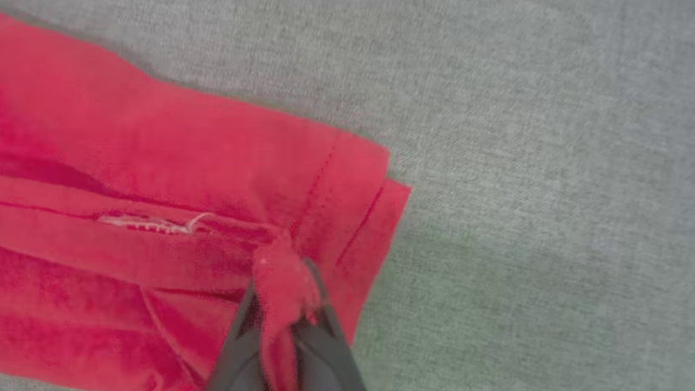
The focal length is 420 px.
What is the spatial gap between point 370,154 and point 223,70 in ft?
0.190

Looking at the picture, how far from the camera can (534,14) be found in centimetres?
15.5

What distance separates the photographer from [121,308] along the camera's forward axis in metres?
0.124

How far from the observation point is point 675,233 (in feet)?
0.500

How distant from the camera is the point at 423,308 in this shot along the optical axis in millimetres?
142

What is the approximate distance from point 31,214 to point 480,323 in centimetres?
14.7

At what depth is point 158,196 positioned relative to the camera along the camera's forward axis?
0.401 feet

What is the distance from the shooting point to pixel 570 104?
0.153 meters

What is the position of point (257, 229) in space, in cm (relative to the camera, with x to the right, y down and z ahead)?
(-2.6, 1.0, 12.0)

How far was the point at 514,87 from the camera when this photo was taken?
0.151m

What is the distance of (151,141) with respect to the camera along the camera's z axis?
0.399 ft

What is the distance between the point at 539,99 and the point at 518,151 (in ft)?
0.064

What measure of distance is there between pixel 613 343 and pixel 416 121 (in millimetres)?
95

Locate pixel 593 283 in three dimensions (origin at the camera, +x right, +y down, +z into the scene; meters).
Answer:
(0.078, 0.028, 0.148)

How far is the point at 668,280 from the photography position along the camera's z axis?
15.1 centimetres

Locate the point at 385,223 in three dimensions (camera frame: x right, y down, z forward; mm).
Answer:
(12, 9, 135)

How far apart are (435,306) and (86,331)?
11.5cm

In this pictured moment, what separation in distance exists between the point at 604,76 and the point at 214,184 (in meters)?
0.135
